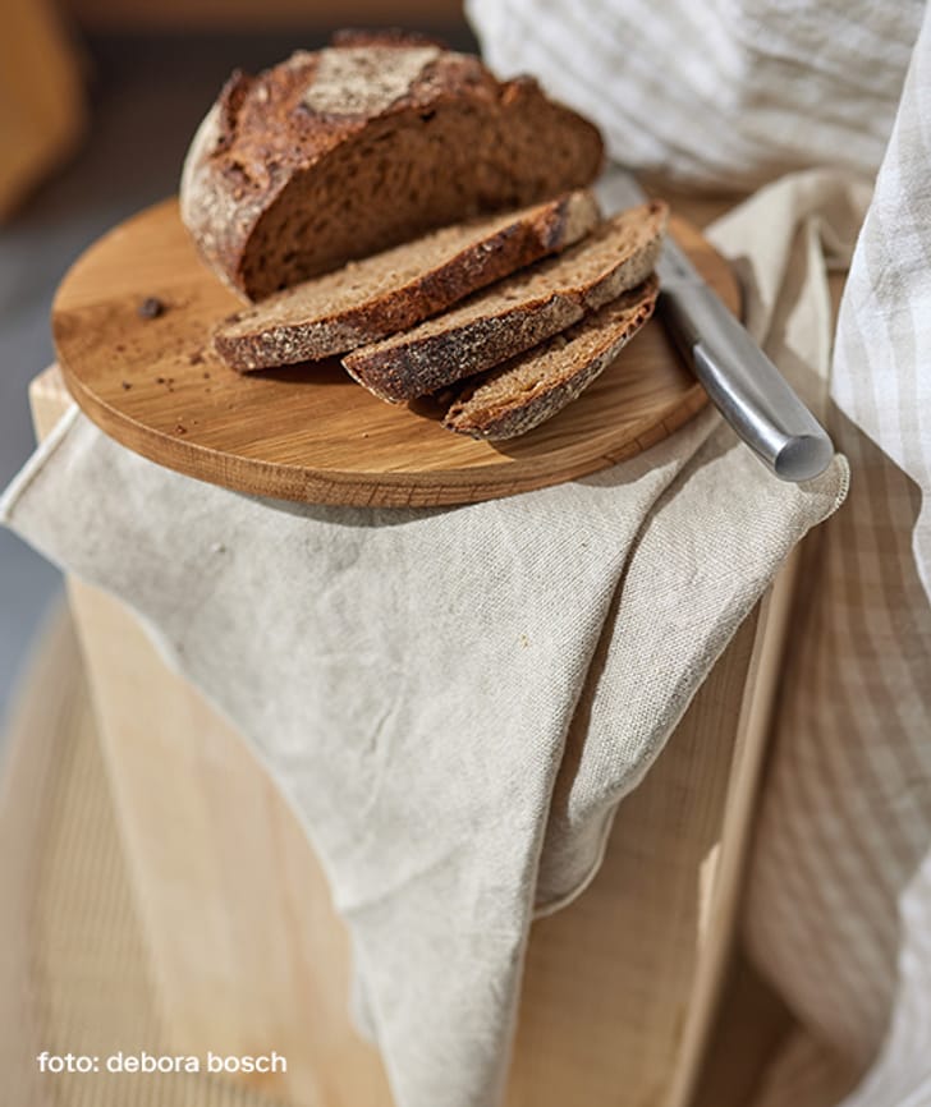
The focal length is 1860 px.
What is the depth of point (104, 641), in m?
0.874
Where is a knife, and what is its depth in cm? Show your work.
Position in the image: (730, 358)
Endpoints: (602, 177), (810, 478)
Size in the image = √((810 - 602)² + (478 - 177)²) = 366 px
Real size ≈ 14.0 cm
Distance from the camera = focal length × real size / size in the image = 1860 × 14.0 / 366 = 71.1 cm
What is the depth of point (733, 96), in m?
0.879
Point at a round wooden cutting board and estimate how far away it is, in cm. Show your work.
Position in the image: (319, 399)
Endpoints: (58, 353), (666, 435)
Size in the image = √((666 - 58)² + (435 - 353)²) = 614 px
Real size ≈ 24.1 cm
Distance from the camera = focal length × real size / size in the image = 1860 × 24.1 / 614 = 73.0 cm
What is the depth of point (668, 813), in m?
0.781
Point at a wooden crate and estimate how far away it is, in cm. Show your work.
Position in the image: (293, 937)
Endpoints: (124, 835), (728, 937)
Size in the image = √((728 - 124)² + (937 - 835)²) = 613 px
Real size ≈ 29.3 cm
Distance from the camera = focal length × real size / size in the image = 1860 × 29.3 / 613 = 88.9 cm
